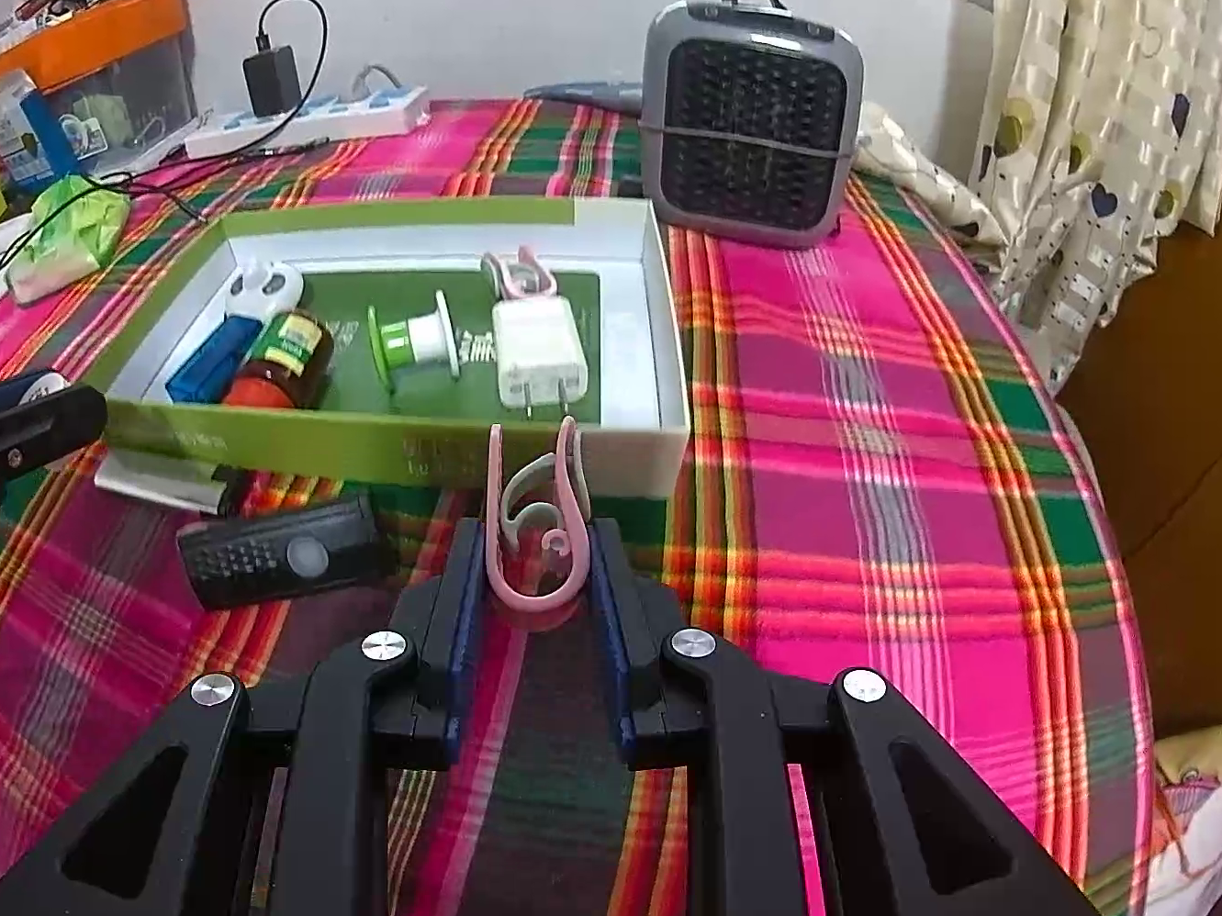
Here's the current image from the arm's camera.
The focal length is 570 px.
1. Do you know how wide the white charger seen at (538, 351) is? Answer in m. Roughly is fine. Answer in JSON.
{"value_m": 0.03}
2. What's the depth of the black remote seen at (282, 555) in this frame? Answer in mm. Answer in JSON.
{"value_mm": 149}
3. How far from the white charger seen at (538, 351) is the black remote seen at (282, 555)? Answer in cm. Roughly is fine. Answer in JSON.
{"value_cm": 11}
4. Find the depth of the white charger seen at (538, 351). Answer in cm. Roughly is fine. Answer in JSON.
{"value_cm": 20}
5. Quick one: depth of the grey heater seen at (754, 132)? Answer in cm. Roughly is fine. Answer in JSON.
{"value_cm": 25}
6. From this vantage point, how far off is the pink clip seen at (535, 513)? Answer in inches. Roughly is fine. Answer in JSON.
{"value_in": 5}
